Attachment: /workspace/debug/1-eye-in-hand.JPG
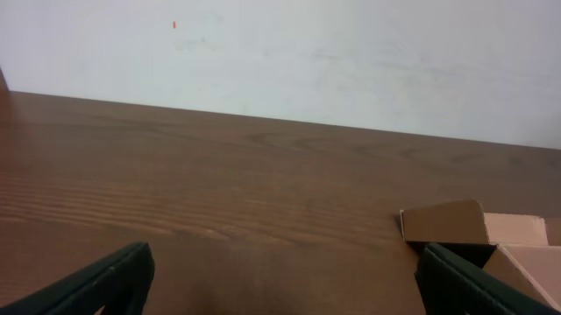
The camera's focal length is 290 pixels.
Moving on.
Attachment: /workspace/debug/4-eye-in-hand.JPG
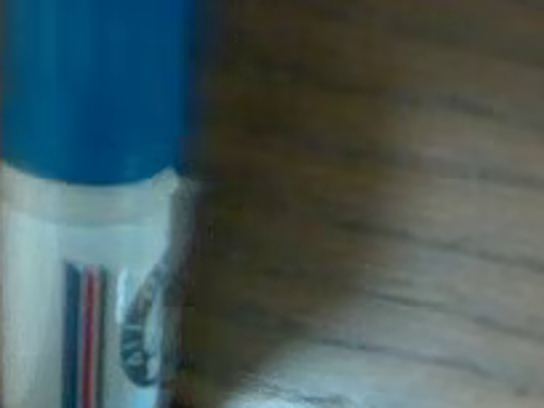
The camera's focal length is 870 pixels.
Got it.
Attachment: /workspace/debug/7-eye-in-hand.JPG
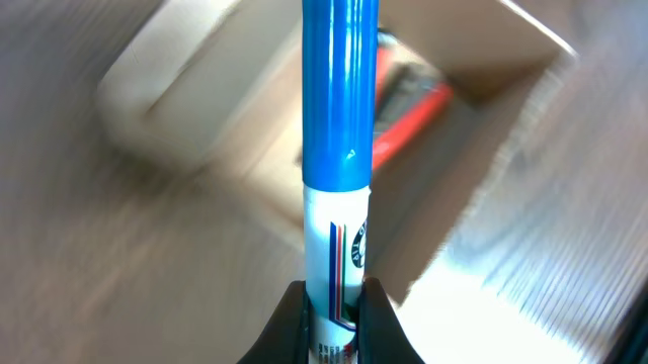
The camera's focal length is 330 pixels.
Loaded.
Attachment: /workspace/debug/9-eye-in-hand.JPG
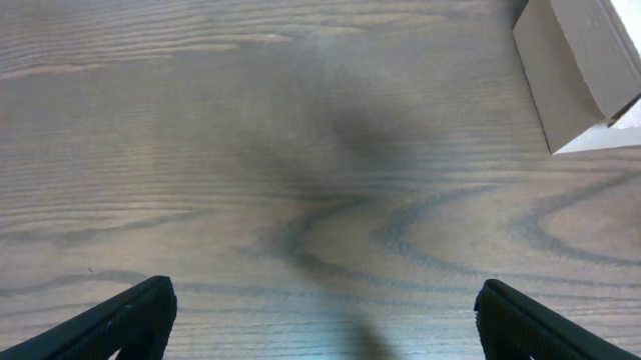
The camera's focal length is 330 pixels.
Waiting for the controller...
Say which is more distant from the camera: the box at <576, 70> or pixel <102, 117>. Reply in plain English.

That would be pixel <102, 117>.

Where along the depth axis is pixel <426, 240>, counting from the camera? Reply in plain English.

Looks like 26.6 centimeters.

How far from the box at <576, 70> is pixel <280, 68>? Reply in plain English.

Best guess: 25.3 centimeters.

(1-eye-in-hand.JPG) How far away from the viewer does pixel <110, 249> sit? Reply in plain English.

Depth: 28.8 centimeters.

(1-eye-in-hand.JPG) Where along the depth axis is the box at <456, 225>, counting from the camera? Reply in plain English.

It's about 26.5 centimeters away.

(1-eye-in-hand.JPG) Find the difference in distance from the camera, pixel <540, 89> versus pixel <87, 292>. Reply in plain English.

Something like 49.4 centimeters.

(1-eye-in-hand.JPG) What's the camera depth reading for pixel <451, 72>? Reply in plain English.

54.8 centimeters from the camera.

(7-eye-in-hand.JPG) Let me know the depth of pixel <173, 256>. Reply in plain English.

That's 27.1 centimeters.

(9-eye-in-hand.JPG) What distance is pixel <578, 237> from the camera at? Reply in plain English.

I'd estimate 25.3 centimeters.

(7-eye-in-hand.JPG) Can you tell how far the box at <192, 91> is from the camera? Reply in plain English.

About 28.1 centimeters from the camera.

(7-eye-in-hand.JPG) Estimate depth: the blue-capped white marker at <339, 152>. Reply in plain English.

The camera is 7.0 centimeters from the blue-capped white marker at <339, 152>.

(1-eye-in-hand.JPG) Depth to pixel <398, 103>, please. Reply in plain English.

Approximately 58.2 centimeters.

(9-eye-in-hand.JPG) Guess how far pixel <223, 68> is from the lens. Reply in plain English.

34.8 centimeters from the camera.

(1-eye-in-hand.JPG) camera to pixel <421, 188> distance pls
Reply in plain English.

Pixel <421, 188> sits about 45.2 centimeters away.

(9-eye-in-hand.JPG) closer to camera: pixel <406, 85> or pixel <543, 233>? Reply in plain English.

Pixel <543, 233> is closest.

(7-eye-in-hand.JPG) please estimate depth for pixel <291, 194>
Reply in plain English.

I'd estimate 28.0 centimeters.

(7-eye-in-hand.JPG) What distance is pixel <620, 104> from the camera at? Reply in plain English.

I'd say 30.9 centimeters.

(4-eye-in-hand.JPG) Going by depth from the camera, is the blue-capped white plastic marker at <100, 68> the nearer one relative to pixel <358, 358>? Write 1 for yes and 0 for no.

1

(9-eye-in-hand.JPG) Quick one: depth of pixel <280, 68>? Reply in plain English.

Maybe 33.9 centimeters.

